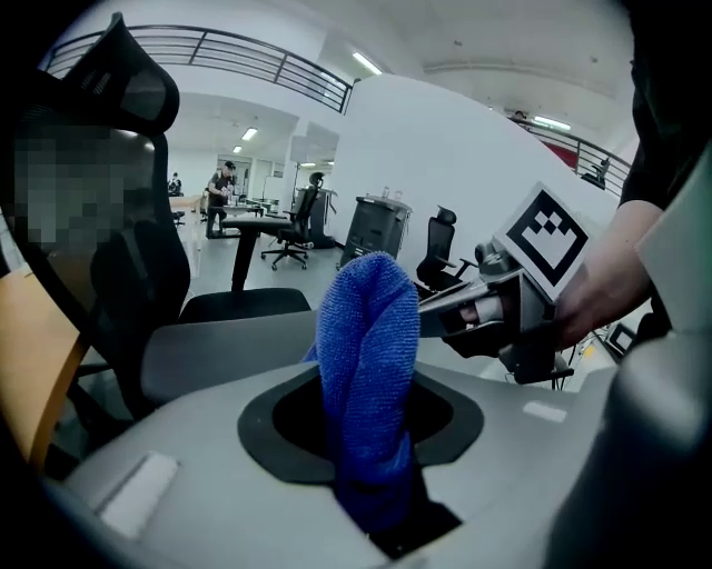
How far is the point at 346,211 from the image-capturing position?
299.7 centimetres

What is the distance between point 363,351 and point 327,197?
9.888ft

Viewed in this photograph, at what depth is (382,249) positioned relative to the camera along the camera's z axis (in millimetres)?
1759

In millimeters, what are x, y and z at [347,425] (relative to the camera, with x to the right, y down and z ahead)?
(-5, 74, 68)

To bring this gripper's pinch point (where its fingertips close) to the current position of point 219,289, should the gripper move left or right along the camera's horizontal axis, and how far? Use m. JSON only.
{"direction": "left", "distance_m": 1.307}

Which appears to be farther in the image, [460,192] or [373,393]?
[460,192]

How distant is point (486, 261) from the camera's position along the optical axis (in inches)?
5.33

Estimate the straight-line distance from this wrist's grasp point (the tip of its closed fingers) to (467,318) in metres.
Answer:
0.088

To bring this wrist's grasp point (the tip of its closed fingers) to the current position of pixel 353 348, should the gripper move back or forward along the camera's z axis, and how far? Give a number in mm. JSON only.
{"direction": "back", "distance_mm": 36}

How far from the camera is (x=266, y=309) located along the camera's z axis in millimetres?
550

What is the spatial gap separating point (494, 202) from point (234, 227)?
228.1 cm

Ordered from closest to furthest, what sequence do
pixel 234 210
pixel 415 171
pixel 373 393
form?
pixel 373 393 → pixel 415 171 → pixel 234 210

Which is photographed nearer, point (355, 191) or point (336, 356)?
point (336, 356)

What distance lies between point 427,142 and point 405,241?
1442 mm

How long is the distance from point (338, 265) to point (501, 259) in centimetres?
212.9

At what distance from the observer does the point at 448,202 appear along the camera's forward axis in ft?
6.000

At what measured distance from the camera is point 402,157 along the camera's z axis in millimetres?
2106

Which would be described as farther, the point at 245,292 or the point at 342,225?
the point at 342,225

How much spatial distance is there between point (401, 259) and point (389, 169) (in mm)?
1409

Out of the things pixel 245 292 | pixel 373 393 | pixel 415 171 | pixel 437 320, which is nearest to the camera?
pixel 373 393

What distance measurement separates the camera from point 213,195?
7.118 feet

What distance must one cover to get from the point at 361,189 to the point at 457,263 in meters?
1.989

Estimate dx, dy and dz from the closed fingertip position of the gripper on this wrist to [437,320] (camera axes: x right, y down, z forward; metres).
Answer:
(0.063, -0.016, 0.029)

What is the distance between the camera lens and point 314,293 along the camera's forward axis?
1.690m

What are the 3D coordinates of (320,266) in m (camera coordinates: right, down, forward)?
(-0.536, -0.183, 2.359)

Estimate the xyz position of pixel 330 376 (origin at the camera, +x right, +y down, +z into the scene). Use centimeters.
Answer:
(-1.3, 4.6, 7.2)

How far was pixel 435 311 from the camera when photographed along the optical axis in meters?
0.138
